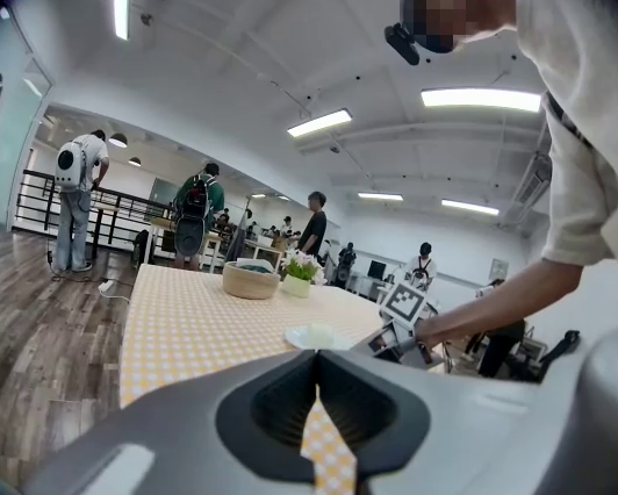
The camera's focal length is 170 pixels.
What's the z-distance of pixel <322, 133> from the camera?

It's roughly 3.47 metres from the lens.

How far apart, point to point, are pixel <407, 170> and pixel <223, 149>?

My estimate is 3.88 metres.

Which is nearer to us in this shot, the plate at pixel <297, 336> or pixel <403, 224>? Answer "unknown" if you can't see it.

The plate at pixel <297, 336> is in front.

